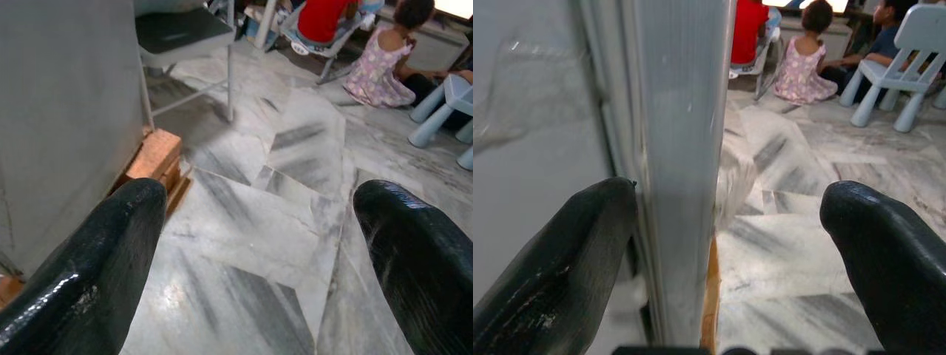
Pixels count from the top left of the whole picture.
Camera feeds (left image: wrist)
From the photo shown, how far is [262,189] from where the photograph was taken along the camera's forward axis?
112.8 centimetres

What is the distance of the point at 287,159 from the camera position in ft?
4.142

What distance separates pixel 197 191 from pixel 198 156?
0.554 feet

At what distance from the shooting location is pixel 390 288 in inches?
3.33

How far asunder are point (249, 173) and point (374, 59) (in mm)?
1003

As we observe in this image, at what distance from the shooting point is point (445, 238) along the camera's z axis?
0.214 feet

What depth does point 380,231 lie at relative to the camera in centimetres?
8.6

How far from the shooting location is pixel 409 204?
0.081 m

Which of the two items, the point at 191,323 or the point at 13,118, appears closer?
the point at 13,118

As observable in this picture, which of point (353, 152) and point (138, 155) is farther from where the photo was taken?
point (353, 152)

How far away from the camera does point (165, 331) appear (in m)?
0.773

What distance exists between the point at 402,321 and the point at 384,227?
0.97 inches

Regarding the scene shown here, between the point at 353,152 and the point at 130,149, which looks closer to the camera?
the point at 130,149

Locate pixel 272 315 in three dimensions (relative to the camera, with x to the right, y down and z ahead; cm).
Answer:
(10.3, 40.2, 84.9)

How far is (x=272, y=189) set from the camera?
114.0 centimetres

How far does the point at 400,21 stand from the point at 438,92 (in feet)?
1.382

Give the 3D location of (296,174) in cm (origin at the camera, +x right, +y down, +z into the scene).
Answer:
(24.4, 0.0, 121.9)
